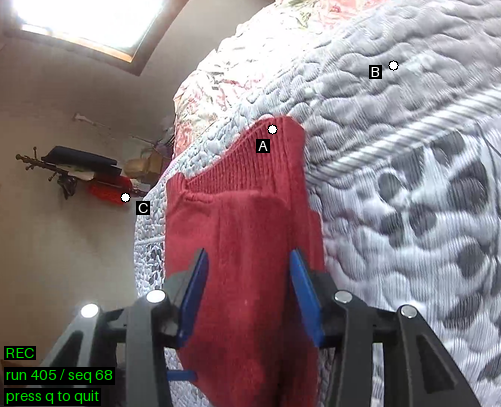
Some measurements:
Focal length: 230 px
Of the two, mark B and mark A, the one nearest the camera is mark B.
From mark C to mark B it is 2.4 m.
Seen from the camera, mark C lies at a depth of 2.1 m.
